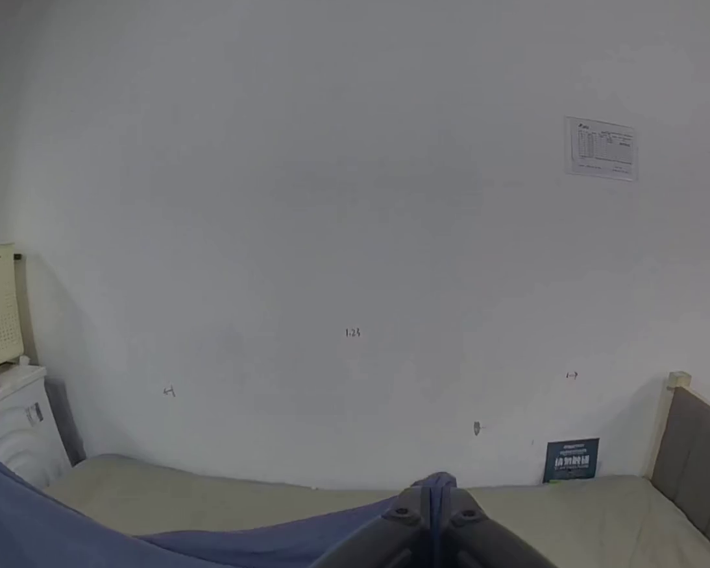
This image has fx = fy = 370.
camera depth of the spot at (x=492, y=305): 90 centimeters
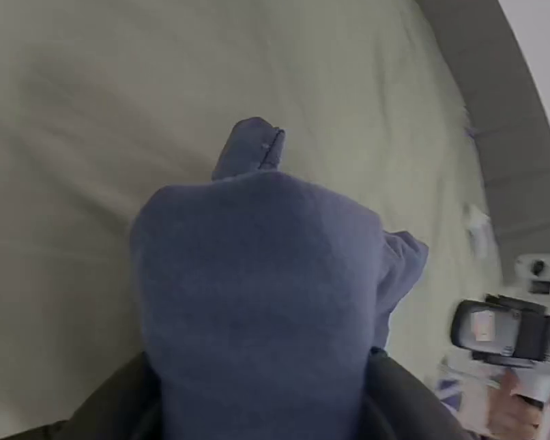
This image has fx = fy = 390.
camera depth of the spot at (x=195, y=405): 8 centimeters
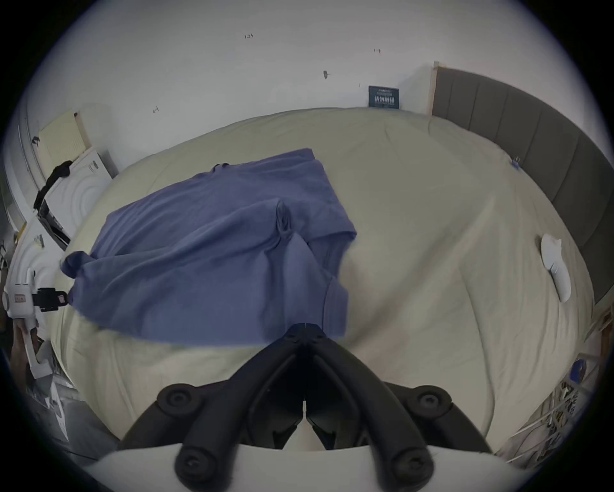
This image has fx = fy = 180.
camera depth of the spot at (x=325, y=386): 7 centimeters
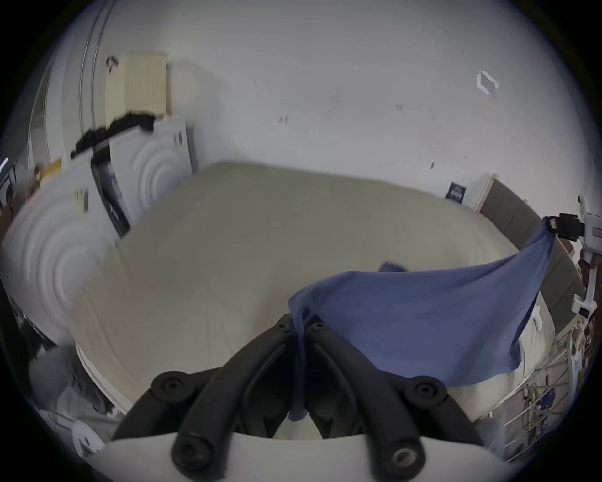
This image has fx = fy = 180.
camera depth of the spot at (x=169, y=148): 69 centimeters
